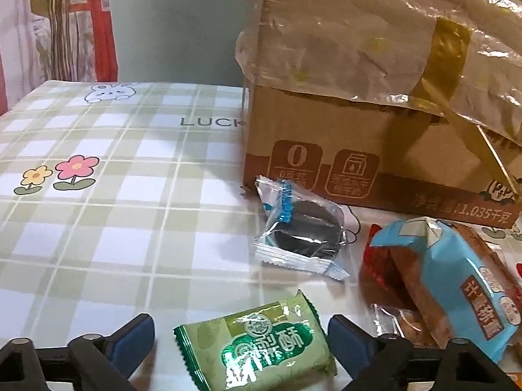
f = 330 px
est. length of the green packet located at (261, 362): 6.8 cm.
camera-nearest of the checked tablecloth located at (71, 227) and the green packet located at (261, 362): The green packet.
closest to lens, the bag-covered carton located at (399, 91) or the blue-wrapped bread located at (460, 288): The blue-wrapped bread.
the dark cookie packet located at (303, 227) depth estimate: 19.8 cm.
